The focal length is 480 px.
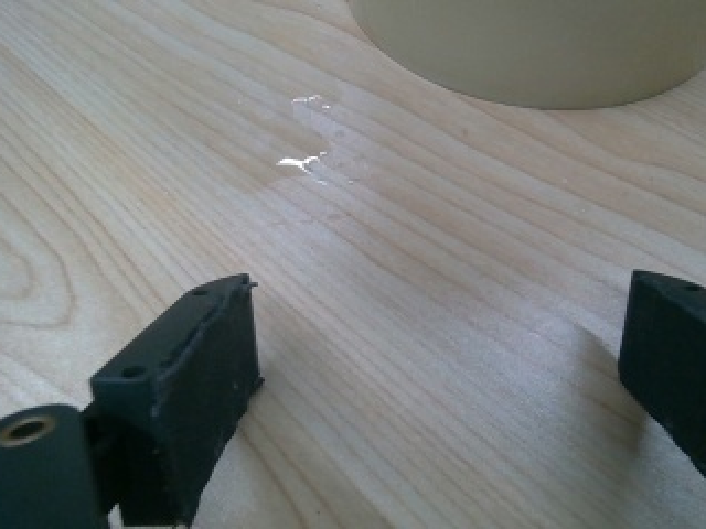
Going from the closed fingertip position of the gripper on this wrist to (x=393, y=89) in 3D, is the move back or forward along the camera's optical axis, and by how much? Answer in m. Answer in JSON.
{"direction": "forward", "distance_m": 0.033}

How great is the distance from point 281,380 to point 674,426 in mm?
73

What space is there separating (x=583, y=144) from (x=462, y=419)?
8.4cm

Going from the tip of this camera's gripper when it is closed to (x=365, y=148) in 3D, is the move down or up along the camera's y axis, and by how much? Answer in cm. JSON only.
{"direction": "up", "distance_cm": 3.9}

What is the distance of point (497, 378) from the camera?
0.099m

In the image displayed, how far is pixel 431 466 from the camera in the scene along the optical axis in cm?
9.2

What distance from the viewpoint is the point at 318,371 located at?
10.4 centimetres

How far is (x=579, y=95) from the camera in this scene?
0.428ft

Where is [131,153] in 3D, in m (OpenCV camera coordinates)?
(-0.061, -0.031, 0.139)

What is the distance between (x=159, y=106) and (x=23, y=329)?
0.236 feet

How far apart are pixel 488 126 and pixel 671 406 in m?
0.090

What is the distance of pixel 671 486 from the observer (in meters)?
0.086

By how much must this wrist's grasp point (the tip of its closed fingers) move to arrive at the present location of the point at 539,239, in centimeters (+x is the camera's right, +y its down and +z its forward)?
(2.7, -1.3, 0.4)

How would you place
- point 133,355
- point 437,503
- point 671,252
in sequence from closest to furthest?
point 133,355 → point 437,503 → point 671,252

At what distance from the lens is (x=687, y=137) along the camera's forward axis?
127mm

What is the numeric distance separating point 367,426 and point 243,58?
12.1 cm

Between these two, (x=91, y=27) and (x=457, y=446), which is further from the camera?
(x=91, y=27)

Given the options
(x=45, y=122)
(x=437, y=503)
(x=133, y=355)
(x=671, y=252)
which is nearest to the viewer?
(x=133, y=355)

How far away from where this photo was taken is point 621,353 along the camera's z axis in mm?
95

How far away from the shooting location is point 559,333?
0.338ft

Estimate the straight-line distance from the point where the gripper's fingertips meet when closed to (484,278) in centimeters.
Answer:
1.2

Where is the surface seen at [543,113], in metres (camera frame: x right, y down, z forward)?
(0.056, -0.044, 0.135)

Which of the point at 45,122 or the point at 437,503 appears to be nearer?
the point at 437,503

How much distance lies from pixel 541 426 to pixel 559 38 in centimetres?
9.4

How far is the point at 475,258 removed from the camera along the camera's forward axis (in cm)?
11.4

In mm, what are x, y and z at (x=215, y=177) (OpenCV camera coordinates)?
(-37, -23, 132)
